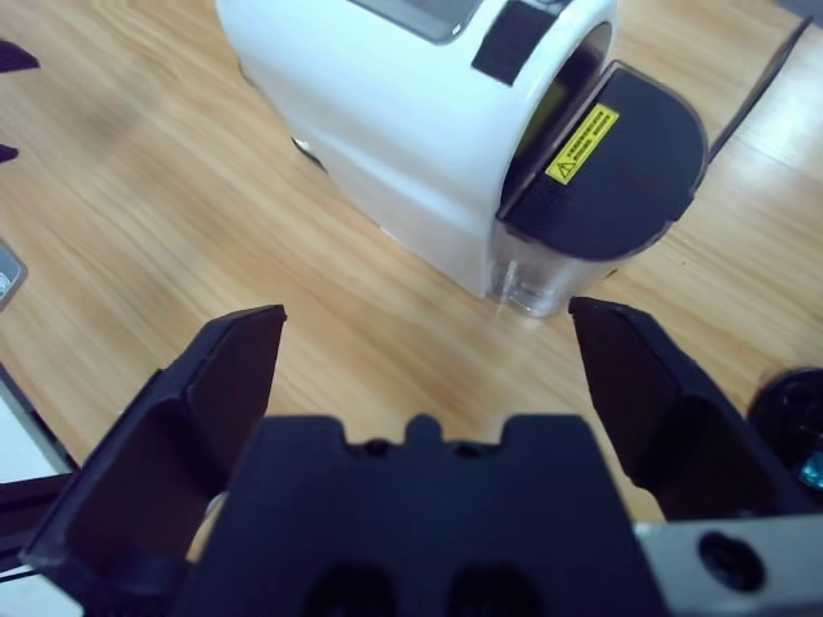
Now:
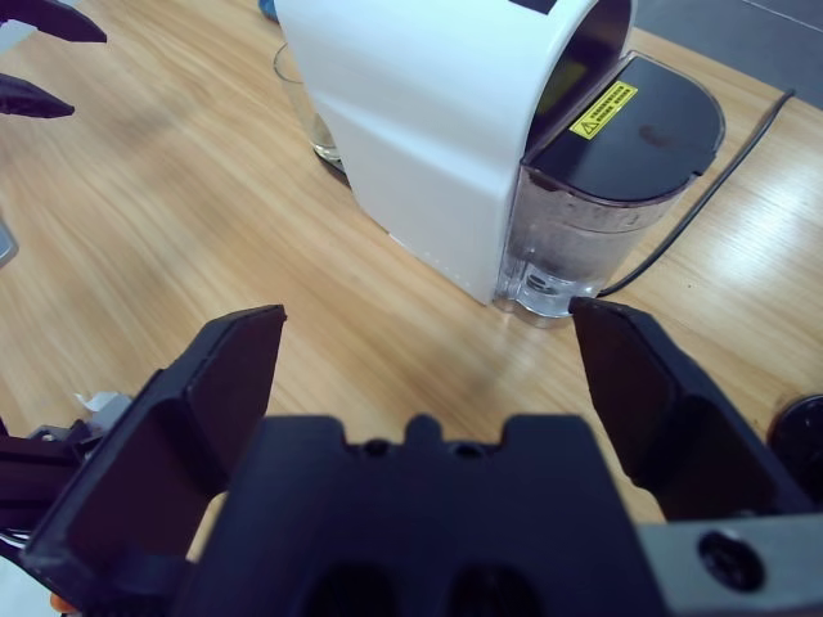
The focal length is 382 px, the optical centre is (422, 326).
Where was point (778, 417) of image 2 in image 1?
[760, 392]
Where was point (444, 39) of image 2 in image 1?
[408, 100]
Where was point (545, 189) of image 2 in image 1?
[522, 240]
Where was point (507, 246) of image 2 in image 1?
[493, 268]
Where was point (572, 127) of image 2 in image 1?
[548, 170]
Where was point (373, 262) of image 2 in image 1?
[368, 260]
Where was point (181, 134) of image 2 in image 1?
[155, 127]
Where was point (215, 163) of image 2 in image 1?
[195, 160]
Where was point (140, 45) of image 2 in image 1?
[92, 21]
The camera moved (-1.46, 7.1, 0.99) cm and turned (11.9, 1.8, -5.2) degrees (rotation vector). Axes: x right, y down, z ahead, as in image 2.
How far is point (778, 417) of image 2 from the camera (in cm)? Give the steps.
Same point in image 1: (760, 392)
Lens distortion: small
With the camera's turn undone = (760, 392) rotated by (-11.9, -1.8, 5.2) degrees = (750, 507)
Shift in y = 507 - 417 = 90 px
Pixels from centre = 507 - 326 = 181 px
Depth = (focal length * move down - pixels from centre * move ahead) / shift = (382 * 7.1 - 181 * 0.99) / 90 = (2712.2 - 179.19) / 90 = 2533.01 / 90 = 28.1 cm
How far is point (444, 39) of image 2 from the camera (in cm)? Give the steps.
Same point in image 1: (408, 100)
Lens distortion: small
With the camera's turn undone = (408, 100) rotated by (-11.9, -1.8, 5.2) degrees = (413, 196)
Shift in y = 196 - 39 = 157 px
Pixels from centre = 196 - 326 = -130 px
Depth = (focal length * move down - pixels from centre * move ahead) / shift = (382 * 7.1 - (-130) * 0.99) / 157 = (2712.2 - (-128.7)) / 157 = 2840.9 / 157 = 18.1 cm
